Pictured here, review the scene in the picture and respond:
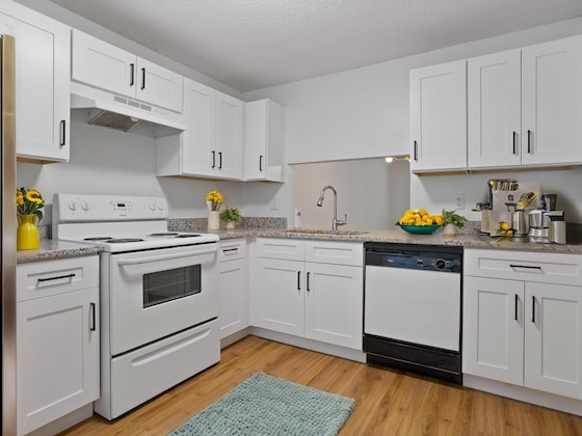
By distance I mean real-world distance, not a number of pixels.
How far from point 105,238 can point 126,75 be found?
112 cm

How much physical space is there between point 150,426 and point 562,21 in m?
3.71

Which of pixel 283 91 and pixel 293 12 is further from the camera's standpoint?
pixel 283 91

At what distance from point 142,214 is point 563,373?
2969 millimetres

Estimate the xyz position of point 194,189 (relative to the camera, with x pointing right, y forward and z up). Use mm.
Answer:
(-928, 3352, 277)

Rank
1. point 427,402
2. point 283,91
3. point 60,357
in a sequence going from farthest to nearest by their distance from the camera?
point 283,91
point 427,402
point 60,357

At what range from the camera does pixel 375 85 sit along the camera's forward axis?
3130mm

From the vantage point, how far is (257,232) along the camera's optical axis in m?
3.06

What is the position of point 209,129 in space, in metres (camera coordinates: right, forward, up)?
(-0.72, 3.05, 0.79)

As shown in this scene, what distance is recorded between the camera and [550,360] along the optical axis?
1.91 m

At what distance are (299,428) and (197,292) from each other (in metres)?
1.09

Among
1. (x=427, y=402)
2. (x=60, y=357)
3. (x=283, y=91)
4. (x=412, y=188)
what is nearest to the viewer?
(x=60, y=357)

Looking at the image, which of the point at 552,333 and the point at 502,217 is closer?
the point at 552,333

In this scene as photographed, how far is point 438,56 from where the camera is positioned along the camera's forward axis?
112 inches

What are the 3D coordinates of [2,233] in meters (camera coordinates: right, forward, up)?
(-1.02, 1.25, -0.05)

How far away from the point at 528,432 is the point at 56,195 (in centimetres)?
306

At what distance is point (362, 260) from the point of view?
2.54 meters

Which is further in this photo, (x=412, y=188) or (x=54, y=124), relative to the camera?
(x=412, y=188)

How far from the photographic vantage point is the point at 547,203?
2.27m

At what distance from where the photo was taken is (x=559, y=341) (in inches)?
74.3

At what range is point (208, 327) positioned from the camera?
2.47m

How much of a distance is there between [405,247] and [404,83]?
1536 mm

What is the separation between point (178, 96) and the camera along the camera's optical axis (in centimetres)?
275
